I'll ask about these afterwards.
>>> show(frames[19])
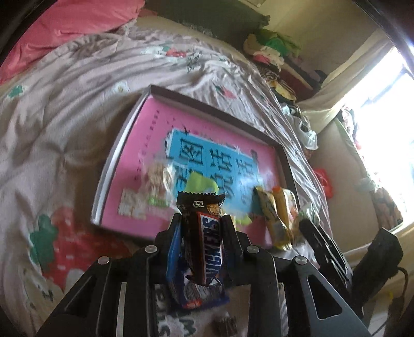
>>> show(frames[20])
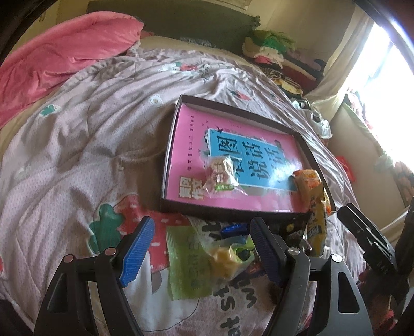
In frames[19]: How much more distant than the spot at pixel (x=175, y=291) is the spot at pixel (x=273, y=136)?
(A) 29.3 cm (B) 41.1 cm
A
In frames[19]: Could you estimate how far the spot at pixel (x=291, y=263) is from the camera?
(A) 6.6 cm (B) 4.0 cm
A
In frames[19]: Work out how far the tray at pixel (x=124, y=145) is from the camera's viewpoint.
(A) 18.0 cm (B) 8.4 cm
A
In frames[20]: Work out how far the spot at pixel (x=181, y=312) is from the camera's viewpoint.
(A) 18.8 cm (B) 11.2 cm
B
